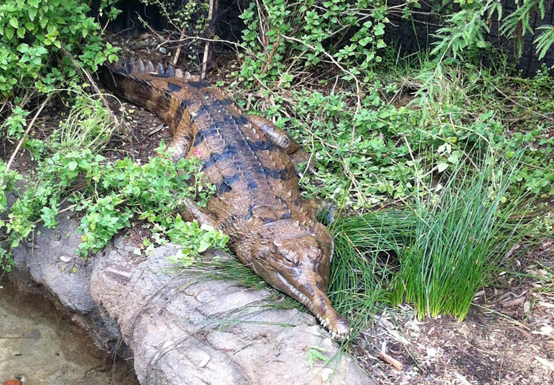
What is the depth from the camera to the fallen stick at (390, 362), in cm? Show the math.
Opposite edges: (378, 352), (403, 369)
Real span across the view ≈ 16.0 cm
Span in pixels = √((403 - 378)² + (369 - 352)²) = 30 px
Focal length ≈ 610 px
Distance from the camera = focal length × real span / span in pixels = 610 × 16.0 / 30 = 325.3 cm
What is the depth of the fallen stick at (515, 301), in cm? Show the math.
Opposite edges: (502, 306), (525, 298)
Real span across the view ≈ 14.8 cm
Span in pixels = √((525 - 502)² + (306 - 298)²) = 24 px
Distance from the camera = focal length × real span / span in pixels = 610 × 14.8 / 24 = 376.2 cm
